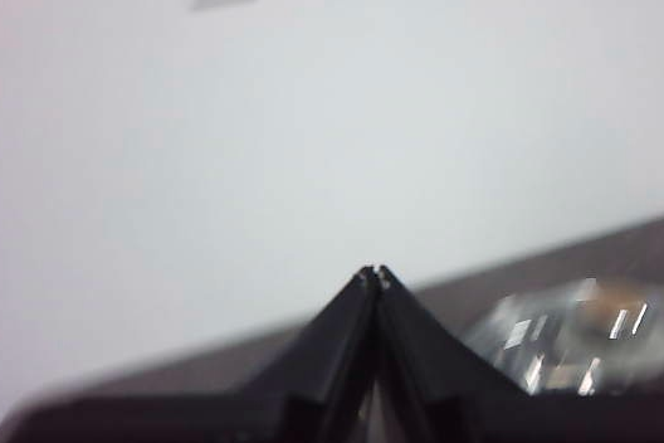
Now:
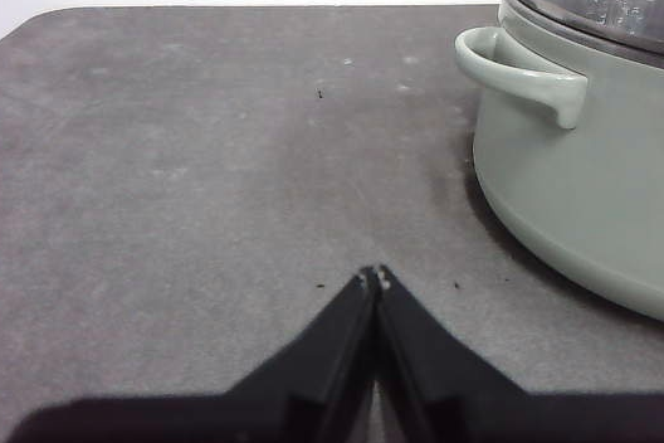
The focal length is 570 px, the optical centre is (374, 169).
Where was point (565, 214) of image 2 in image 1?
out of view
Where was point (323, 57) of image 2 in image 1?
hidden
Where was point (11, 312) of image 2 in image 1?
out of view
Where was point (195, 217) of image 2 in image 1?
out of view
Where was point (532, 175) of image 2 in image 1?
out of view
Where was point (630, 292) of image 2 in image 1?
out of view
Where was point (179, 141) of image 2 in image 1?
out of view
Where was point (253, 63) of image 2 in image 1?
hidden
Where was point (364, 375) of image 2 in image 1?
on the gripper
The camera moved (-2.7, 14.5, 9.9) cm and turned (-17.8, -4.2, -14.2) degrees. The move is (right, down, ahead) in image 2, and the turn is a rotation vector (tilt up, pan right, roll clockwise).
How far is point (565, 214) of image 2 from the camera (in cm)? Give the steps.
In image 1: out of view, so can't triangulate
Estimated depth: about 27.2 cm
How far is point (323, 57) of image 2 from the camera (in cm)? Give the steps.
In image 1: hidden, so can't triangulate
Estimated depth: about 59.4 cm
